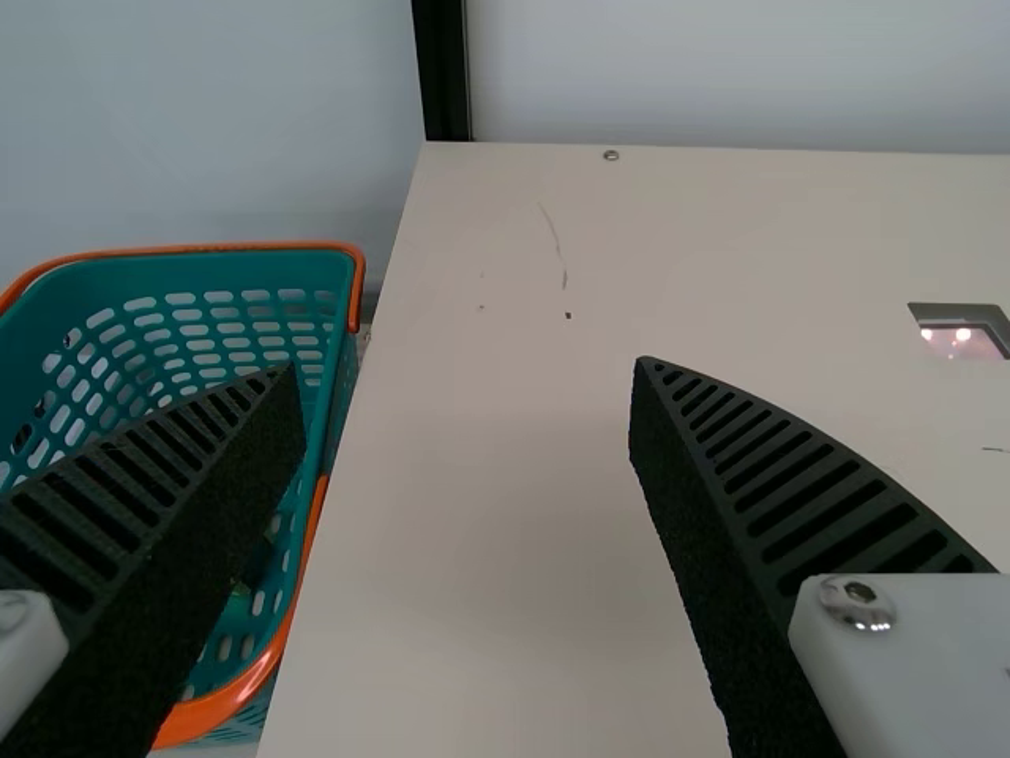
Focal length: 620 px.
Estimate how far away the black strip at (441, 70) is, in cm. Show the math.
Physical span ≈ 4.0 cm
Opposite edges: (419, 72), (466, 69)
Span in pixels = √((466 - 419)² + (72 - 69)²) = 47 px
Distance from the camera = focal length · physical span / span in pixels = 620 · 4.0 / 47 = 52.8 cm
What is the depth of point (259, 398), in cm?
11.6
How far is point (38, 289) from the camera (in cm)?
47.9
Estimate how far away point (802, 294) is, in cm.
42.4
